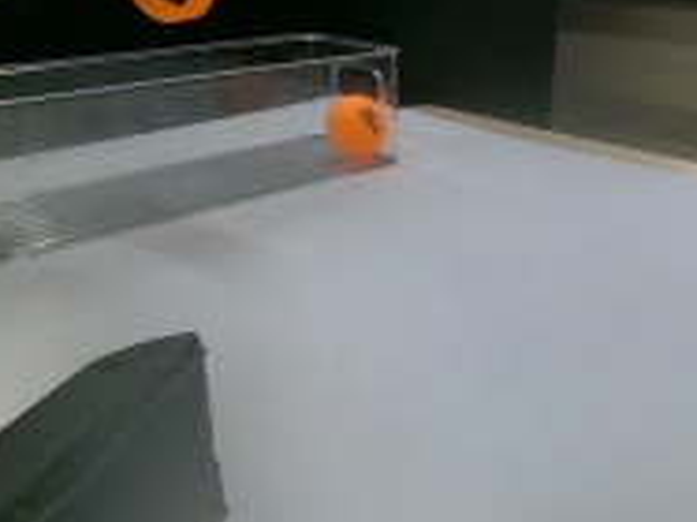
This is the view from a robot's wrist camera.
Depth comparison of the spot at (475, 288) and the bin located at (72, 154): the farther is the bin located at (72, 154).
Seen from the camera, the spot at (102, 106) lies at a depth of 42.1 centimeters.
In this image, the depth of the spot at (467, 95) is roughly 122.9 centimeters.
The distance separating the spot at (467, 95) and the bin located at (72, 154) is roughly 88.9 centimeters.
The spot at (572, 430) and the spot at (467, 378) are 4.7 centimeters apart.
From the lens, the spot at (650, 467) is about 22.6 centimeters away.
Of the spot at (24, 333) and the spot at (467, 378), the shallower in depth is the spot at (467, 378).
